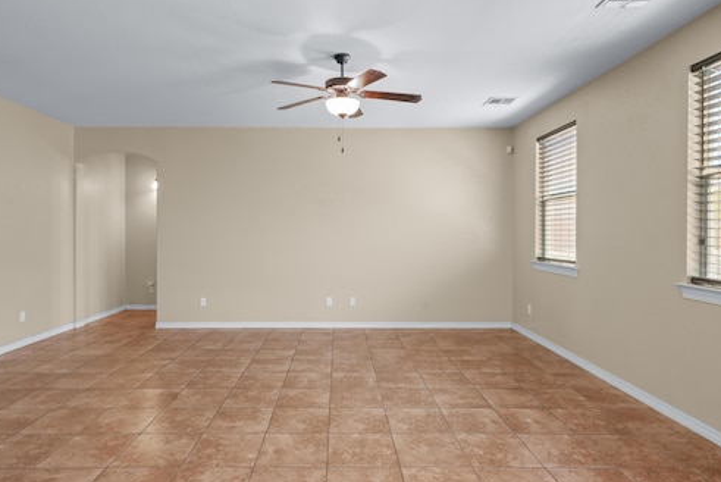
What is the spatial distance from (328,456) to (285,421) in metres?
0.58

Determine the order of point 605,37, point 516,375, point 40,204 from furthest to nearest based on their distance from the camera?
1. point 40,204
2. point 516,375
3. point 605,37

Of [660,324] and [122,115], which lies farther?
[122,115]

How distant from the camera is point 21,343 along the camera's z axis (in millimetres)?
4840

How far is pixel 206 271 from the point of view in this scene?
594 centimetres

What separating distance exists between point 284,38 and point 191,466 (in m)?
2.87

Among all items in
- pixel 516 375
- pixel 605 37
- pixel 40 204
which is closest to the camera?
pixel 605 37

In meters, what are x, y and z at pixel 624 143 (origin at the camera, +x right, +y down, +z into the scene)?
(2.19, -0.81, 3.73)

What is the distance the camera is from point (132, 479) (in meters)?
2.31

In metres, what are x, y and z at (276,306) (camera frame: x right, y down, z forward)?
(-1.17, 0.90, 6.00)

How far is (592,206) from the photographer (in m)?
4.22

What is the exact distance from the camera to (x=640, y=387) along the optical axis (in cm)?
355

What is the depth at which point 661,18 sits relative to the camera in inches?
117

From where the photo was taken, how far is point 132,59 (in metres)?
3.54

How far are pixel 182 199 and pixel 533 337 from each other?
16.1 feet

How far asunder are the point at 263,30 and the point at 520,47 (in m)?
1.96

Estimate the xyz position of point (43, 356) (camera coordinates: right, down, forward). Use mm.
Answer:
(-3385, 1228, 4530)

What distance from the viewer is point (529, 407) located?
339cm

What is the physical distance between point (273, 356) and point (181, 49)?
307cm

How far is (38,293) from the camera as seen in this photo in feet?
16.8

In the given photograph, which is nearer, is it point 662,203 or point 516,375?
point 662,203

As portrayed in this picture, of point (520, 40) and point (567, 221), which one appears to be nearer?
point (520, 40)

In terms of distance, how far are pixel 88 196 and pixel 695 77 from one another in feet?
22.7
